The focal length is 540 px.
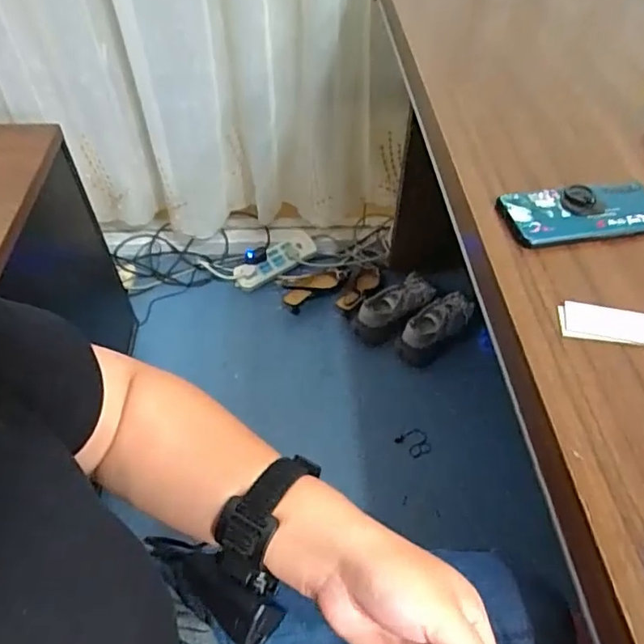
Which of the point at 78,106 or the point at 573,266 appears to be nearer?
the point at 573,266

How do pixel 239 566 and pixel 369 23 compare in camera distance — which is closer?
pixel 239 566

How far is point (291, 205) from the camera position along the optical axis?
148.0cm

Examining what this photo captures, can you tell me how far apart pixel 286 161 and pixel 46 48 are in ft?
1.812

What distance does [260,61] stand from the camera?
47.19 inches

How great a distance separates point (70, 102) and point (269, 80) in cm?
42.4

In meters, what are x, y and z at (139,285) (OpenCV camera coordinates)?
(-0.474, -0.095, 1.431)

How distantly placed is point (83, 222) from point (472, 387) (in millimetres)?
891

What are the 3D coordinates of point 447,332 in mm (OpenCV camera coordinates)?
(312, 26, 1312)

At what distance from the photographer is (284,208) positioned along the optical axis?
147.8cm

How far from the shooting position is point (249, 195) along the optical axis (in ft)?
4.738

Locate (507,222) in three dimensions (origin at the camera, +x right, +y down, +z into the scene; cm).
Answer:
(18.1, -9.6, 51.6)

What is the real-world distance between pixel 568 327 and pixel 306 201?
111.1 centimetres

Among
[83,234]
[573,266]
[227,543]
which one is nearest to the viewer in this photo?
[227,543]

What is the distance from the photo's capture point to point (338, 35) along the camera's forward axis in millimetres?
1178

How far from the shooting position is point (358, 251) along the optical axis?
154.3 centimetres

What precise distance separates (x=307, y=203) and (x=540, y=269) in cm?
102.9

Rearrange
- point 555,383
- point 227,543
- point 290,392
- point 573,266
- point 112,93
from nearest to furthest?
point 227,543 → point 555,383 → point 573,266 → point 112,93 → point 290,392

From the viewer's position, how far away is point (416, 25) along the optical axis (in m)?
1.139

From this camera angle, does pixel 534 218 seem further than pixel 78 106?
No

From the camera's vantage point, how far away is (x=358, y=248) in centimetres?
154.6

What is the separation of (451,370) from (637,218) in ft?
2.634

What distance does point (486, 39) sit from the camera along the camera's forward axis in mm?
1089
